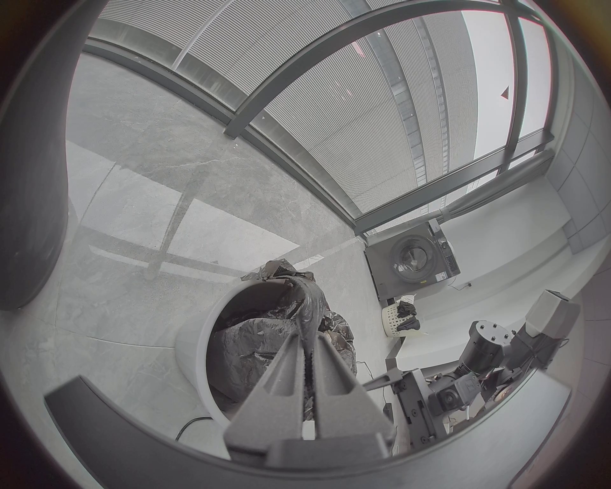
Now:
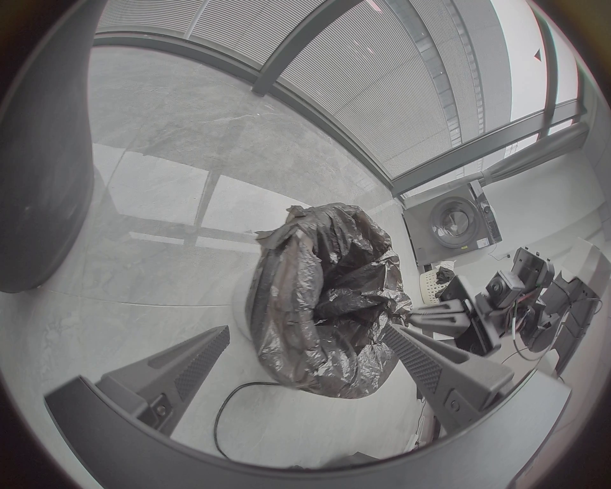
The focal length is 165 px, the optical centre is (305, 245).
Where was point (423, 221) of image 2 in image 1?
[384, 257]
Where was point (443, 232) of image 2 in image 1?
[403, 267]
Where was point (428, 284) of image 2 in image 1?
[390, 318]
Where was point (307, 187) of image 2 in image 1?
[264, 234]
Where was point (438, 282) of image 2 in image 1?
[399, 315]
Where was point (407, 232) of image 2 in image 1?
[368, 268]
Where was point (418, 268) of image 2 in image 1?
[380, 302]
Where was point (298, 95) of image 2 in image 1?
[268, 140]
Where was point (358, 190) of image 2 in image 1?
[318, 233]
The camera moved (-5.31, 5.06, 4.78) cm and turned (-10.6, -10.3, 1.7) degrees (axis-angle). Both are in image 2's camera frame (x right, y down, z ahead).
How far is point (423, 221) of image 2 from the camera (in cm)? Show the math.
In image 1: (384, 257)
Lens distortion: too large to triangulate
Depth ≈ 134.4 cm
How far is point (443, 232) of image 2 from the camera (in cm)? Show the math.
In image 1: (403, 267)
Lens distortion: too large to triangulate
Depth ≈ 119.9 cm
